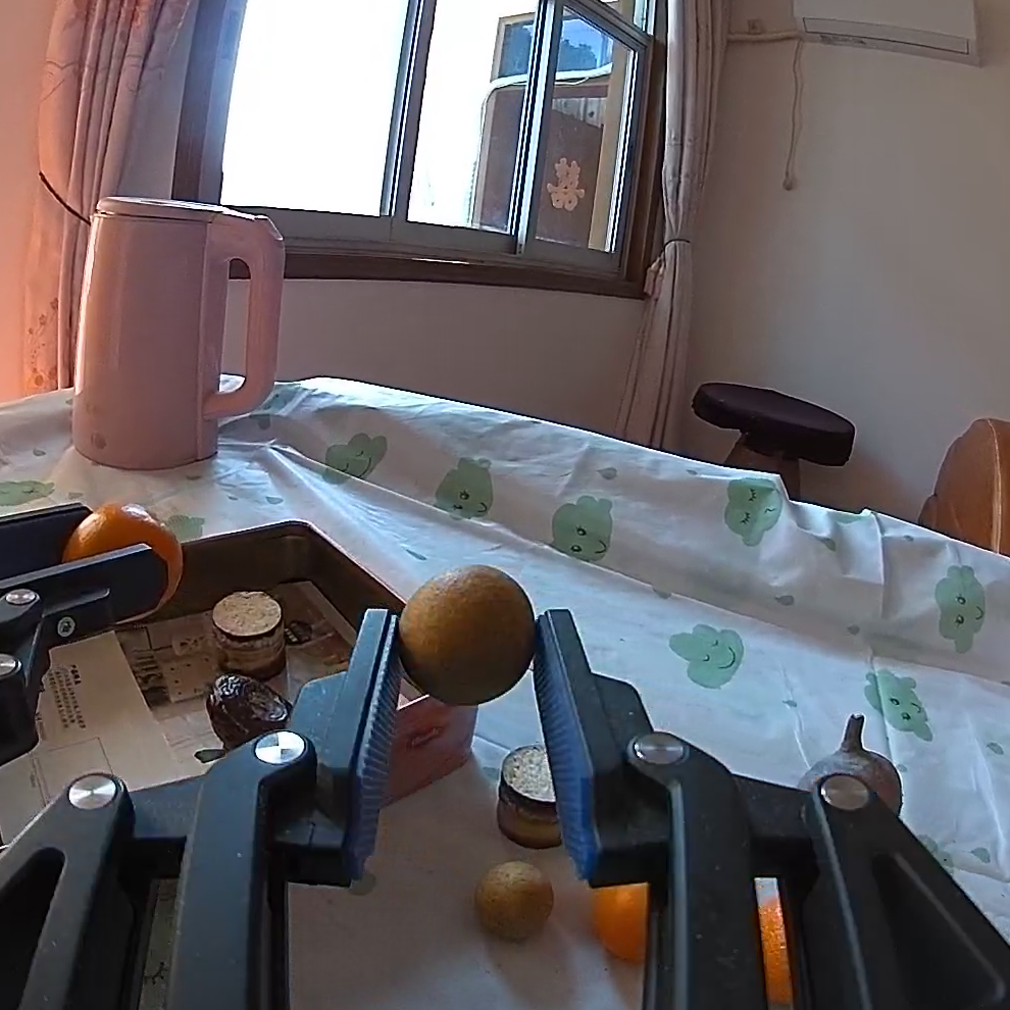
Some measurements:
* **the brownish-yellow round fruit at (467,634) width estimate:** 26 millimeters.
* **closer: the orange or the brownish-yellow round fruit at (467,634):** The brownish-yellow round fruit.
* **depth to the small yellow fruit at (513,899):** 159 millimeters.
